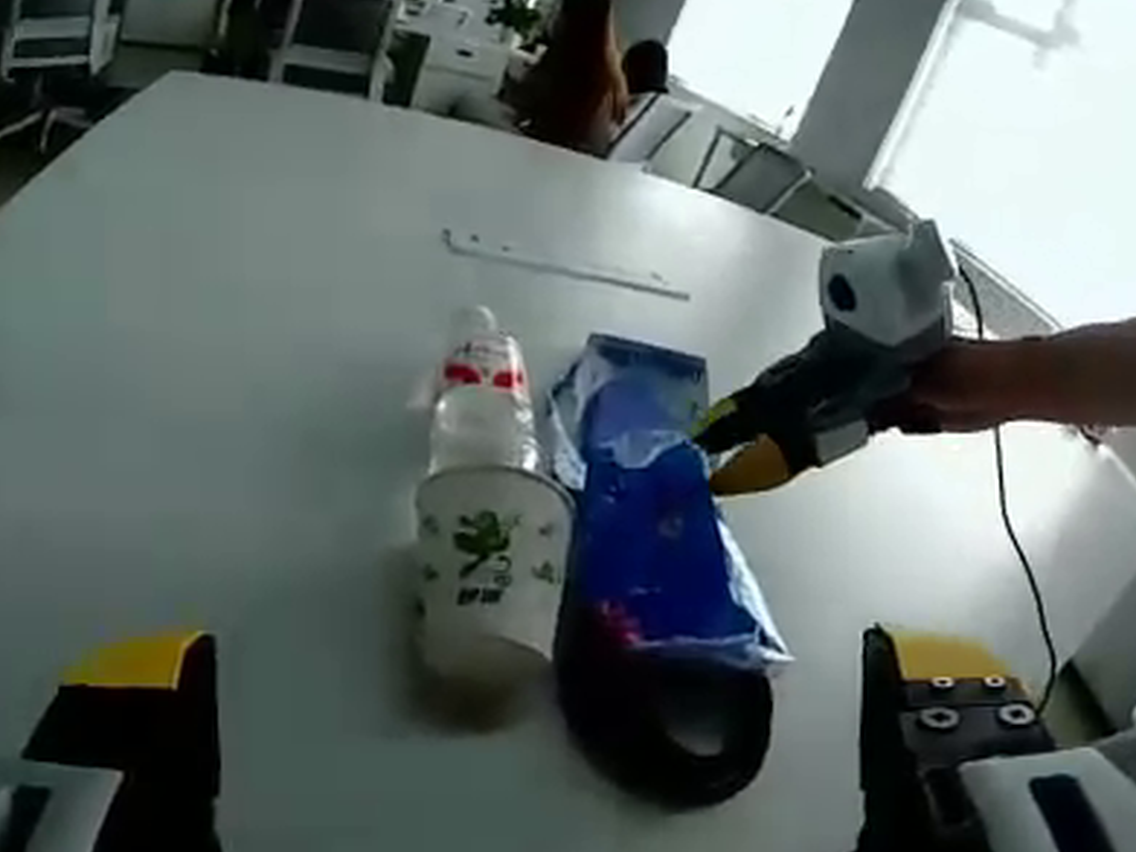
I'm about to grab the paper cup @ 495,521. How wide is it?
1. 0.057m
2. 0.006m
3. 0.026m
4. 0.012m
1.
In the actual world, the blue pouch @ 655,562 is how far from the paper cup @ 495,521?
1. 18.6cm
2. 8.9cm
2.
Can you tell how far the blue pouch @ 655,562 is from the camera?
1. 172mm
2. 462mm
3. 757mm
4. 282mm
4.
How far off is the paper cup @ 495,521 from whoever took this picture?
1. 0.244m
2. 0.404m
1.
